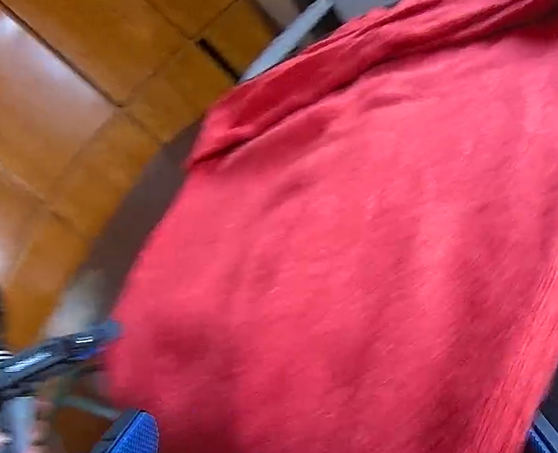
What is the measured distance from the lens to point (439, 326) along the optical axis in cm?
12.7

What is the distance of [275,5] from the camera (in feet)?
4.904

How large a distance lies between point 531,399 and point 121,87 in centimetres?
133.0

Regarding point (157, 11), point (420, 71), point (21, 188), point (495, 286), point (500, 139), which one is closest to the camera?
point (495, 286)

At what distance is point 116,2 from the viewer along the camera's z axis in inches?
46.72

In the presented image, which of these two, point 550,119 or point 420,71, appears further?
point 420,71

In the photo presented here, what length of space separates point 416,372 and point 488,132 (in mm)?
119

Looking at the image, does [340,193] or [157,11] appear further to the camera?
[157,11]

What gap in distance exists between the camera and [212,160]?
1.507 ft

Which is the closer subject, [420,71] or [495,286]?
[495,286]

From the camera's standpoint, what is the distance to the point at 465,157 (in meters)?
0.175

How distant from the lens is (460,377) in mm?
109

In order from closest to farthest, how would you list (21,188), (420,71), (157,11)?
(420,71)
(21,188)
(157,11)

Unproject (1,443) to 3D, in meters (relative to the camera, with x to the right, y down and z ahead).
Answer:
(-0.254, 0.177, 0.275)

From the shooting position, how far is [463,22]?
25.5 centimetres

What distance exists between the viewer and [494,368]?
0.101 m

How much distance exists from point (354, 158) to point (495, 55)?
0.113 m

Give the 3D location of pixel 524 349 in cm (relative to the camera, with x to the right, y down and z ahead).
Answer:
(6.7, 3.2, 9.7)

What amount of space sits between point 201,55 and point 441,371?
1448 mm

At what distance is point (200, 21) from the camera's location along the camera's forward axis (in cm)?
137.6

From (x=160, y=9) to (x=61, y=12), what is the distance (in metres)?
0.353

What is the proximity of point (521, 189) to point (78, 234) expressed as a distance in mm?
1139

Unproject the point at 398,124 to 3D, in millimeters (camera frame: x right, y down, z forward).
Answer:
(68, -61, 235)
